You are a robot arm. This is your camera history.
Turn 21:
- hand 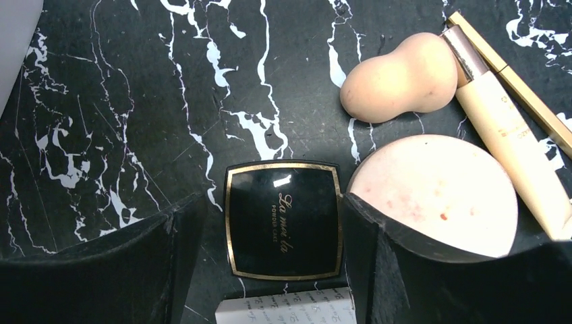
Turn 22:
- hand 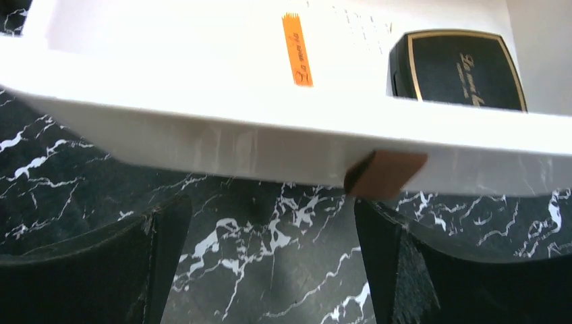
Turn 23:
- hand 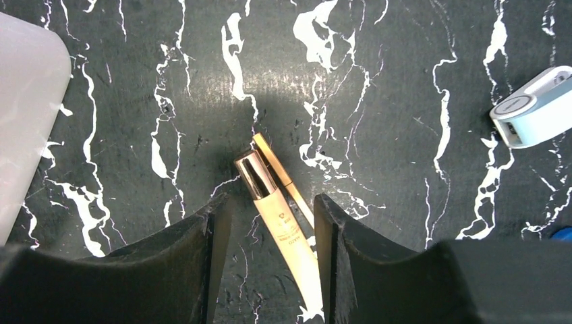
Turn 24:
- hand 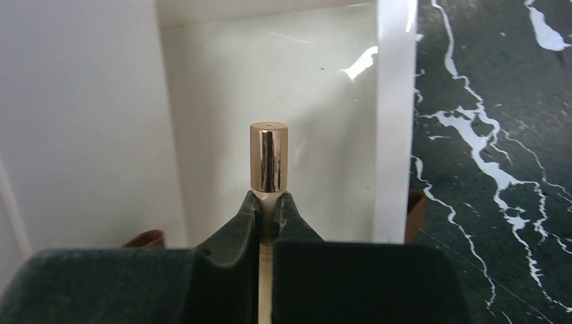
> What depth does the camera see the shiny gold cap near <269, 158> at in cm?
11.9 centimeters
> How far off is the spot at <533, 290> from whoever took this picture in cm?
19.0 centimeters
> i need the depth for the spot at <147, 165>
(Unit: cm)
15.0 centimeters
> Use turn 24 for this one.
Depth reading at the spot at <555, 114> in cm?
15.9 centimeters
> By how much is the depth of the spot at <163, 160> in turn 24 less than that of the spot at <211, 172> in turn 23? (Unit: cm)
3.8 centimeters
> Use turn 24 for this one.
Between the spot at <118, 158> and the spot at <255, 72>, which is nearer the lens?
The spot at <118, 158>
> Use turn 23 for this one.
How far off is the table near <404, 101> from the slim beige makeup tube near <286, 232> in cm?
12.1 centimeters
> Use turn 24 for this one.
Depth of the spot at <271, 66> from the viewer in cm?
20.2 centimeters
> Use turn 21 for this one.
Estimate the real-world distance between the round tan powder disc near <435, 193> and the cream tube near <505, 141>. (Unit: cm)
4.3 centimeters
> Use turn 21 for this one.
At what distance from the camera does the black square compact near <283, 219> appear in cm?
15.3 centimeters
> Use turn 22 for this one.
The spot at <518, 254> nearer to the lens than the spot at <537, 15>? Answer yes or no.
No
